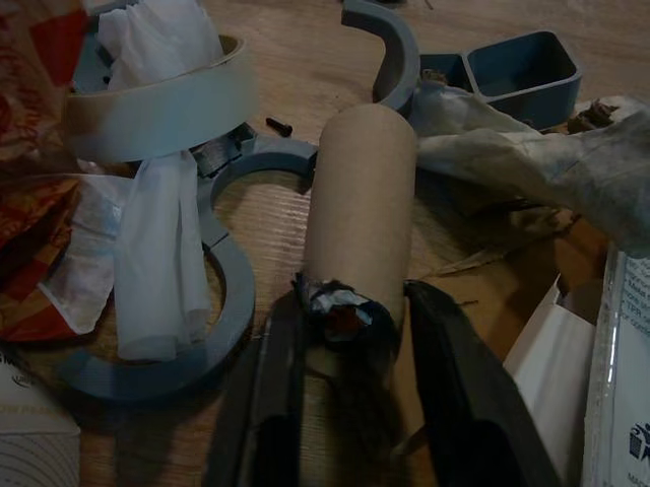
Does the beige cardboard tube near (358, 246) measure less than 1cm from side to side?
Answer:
no
